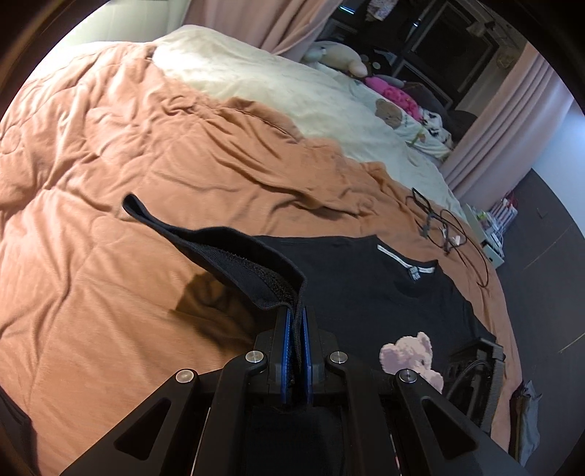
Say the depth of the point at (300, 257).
305 millimeters
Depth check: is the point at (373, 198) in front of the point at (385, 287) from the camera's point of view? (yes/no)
no
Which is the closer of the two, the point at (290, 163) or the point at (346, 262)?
the point at (346, 262)
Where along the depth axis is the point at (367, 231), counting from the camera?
376 millimeters
